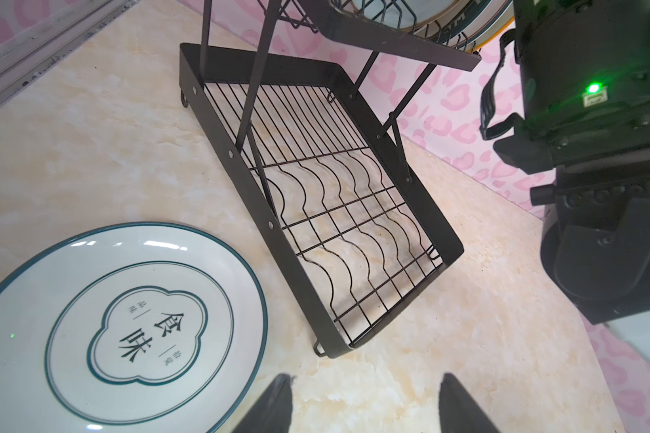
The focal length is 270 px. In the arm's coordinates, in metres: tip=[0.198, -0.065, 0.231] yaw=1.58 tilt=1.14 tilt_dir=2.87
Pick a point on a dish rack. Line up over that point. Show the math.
Dish rack: at (230, 154)
Where the gripper would land: (239, 416)
Offset right in the image ≈ -0.078 m
Offset up in the image ≈ 0.242 m
Image right, in the arm's axes = (cos(yaw), sin(yaw)) = (cos(1.58), sin(1.58)) = (-0.009, 1.000)
Image up, in the arm's axes = (-sin(yaw), cos(yaw)) = (-1.000, -0.009)
Move = offset right * image right + offset up * image up = -0.078 * (-0.009, 1.000) + 0.242 * (-1.000, -0.009) = (-0.241, -0.080) m
Target = tip + move = (0.198, -0.065) + (-0.241, -0.080) = (-0.043, -0.145) m
Distance to move = sqrt((-0.241)^2 + (-0.080)^2) = 0.254 m
Lined up to begin with (within 0.02 m)? 0.254 >= 0.02, so no
